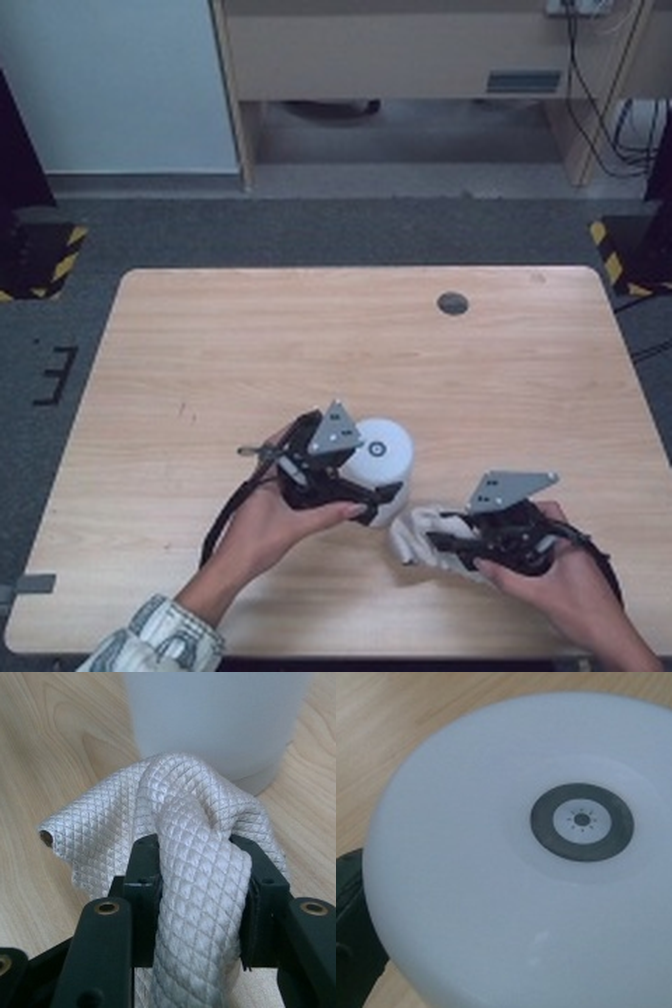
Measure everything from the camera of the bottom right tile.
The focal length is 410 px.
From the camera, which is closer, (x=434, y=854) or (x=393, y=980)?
(x=434, y=854)

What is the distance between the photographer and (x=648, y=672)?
0.312m

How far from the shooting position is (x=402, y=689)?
12.32 inches

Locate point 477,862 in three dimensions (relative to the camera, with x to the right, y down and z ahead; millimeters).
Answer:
(-4, 3, 63)

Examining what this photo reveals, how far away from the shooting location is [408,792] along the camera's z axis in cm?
7.2

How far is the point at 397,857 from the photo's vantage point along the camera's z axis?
0.213 ft

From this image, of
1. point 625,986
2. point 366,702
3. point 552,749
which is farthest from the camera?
point 366,702

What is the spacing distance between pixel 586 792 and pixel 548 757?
0.034ft

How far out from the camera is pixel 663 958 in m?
0.054

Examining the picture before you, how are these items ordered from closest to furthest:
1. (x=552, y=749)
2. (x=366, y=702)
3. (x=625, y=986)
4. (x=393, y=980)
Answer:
(x=625, y=986) < (x=552, y=749) < (x=393, y=980) < (x=366, y=702)

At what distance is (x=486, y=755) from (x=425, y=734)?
0.716ft

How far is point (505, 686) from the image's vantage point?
1.015 ft

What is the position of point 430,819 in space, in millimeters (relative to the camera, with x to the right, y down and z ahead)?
(-12, -3, 68)

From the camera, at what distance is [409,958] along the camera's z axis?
0.058 m

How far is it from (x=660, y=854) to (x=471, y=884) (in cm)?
2.9

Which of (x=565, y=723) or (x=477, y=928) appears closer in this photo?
(x=477, y=928)

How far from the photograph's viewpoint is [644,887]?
0.193 ft

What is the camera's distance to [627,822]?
2.55 inches

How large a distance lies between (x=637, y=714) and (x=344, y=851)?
0.187 m

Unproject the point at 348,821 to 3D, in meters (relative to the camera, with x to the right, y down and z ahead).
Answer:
(-0.088, -0.011, 0.237)

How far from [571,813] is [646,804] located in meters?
0.013

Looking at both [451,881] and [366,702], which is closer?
[451,881]
